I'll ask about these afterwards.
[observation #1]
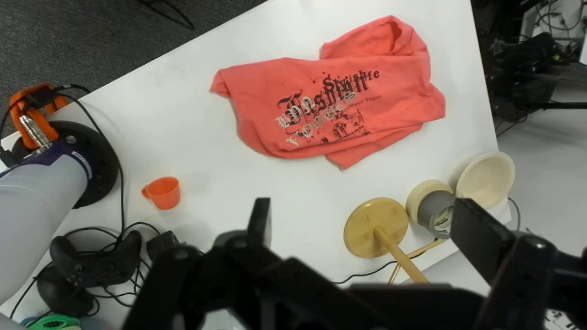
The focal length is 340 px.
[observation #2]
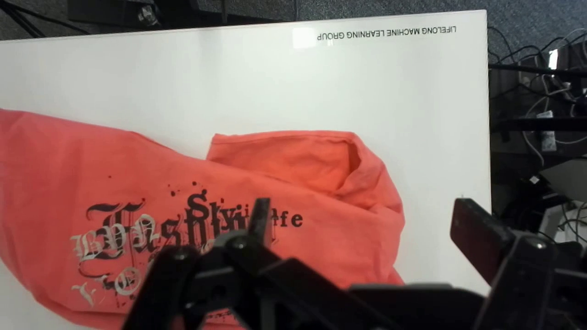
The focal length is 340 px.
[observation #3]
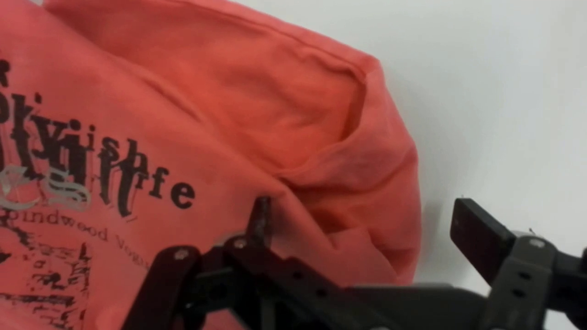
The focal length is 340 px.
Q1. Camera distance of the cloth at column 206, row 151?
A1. about 16.3cm

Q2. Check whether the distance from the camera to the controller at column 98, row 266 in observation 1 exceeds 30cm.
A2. yep

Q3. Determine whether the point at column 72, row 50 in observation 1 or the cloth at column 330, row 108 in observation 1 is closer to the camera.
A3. the cloth at column 330, row 108 in observation 1

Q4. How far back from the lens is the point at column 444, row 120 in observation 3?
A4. about 18.1cm

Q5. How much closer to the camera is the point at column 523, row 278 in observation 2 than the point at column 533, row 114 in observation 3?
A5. 8.8cm

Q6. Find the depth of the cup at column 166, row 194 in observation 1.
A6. about 60.3cm

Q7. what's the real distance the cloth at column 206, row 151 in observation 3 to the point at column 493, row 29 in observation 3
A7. about 15.3cm

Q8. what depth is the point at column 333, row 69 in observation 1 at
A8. about 63.0cm

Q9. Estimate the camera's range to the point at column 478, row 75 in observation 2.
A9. about 40.0cm

